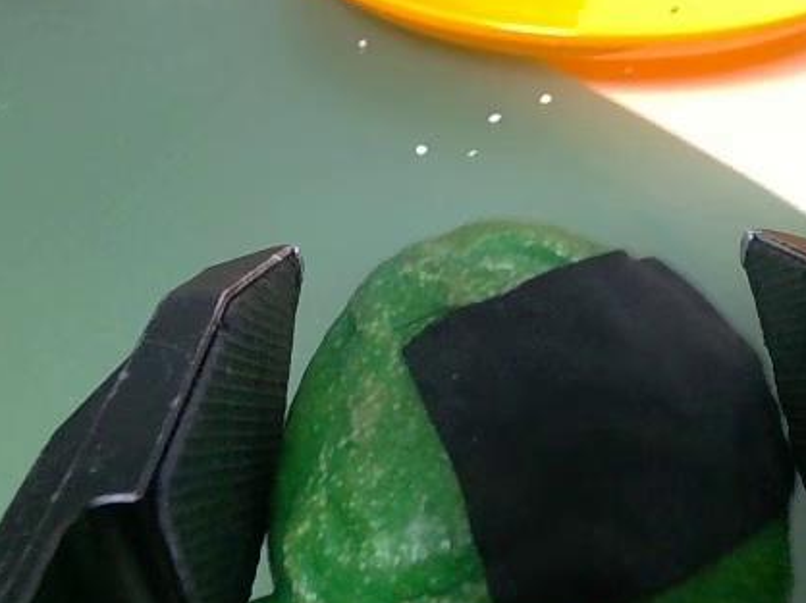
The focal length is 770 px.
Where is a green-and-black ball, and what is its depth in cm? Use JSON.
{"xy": [535, 515], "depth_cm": 6.6}
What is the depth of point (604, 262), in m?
0.083
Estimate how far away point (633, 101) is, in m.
0.177
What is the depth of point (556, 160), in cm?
16.3
